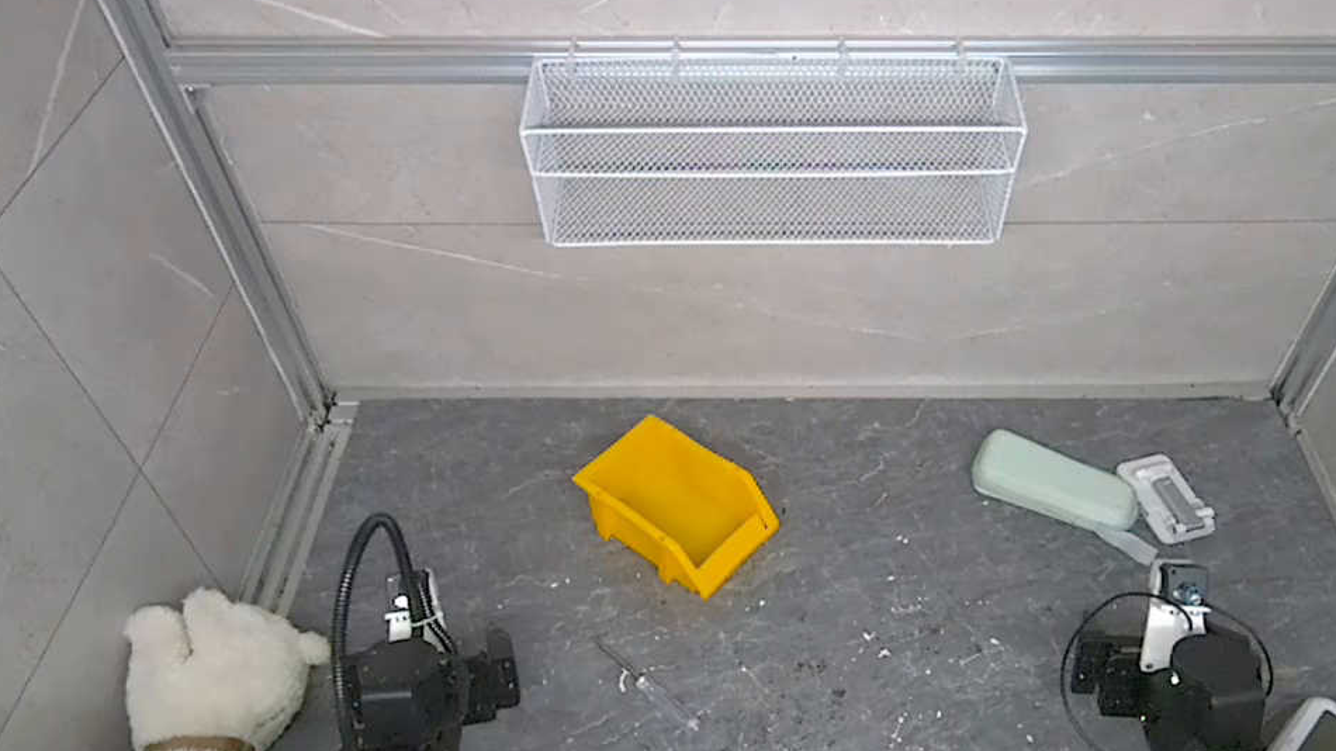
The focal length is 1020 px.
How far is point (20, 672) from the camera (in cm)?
79.4
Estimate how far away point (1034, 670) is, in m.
1.001
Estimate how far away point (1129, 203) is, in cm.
107.3
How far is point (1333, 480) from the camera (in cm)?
121.8
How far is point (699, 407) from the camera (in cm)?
122.0
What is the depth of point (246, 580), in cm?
113.3
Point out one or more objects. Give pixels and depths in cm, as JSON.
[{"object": "white wire mesh basket", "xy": [601, 168], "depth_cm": 95.8}, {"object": "clear plastic box", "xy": [1174, 509], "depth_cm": 111.0}]
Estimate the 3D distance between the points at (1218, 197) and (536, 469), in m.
0.793
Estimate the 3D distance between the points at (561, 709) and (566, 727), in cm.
2.4
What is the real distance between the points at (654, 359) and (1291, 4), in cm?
73.8
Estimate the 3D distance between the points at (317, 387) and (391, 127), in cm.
37.3
